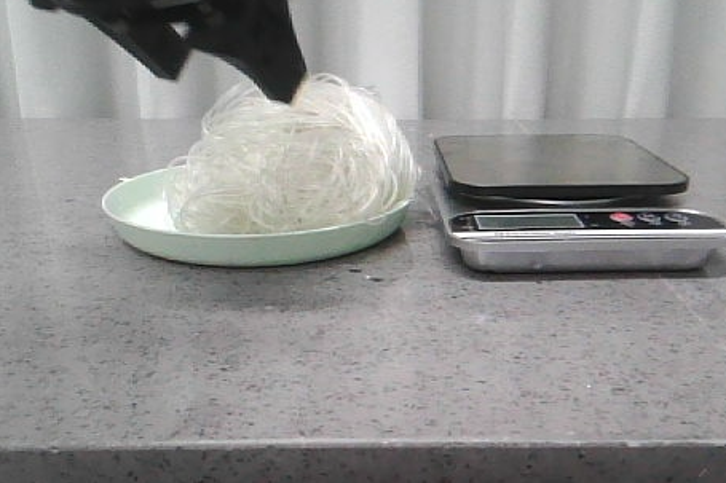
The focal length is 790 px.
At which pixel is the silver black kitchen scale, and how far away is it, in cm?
(565, 203), 43.2 cm
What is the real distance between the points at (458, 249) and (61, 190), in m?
0.646
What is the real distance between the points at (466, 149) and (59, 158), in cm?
45.9
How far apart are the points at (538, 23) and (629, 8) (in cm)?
11.2
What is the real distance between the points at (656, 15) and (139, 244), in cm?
62.8
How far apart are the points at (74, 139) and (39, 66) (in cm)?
8.2
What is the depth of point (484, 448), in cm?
26.0
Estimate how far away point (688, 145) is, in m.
0.927
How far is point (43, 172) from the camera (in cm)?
86.9
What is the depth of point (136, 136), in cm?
93.8
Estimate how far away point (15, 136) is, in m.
0.942
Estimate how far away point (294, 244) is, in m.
0.398
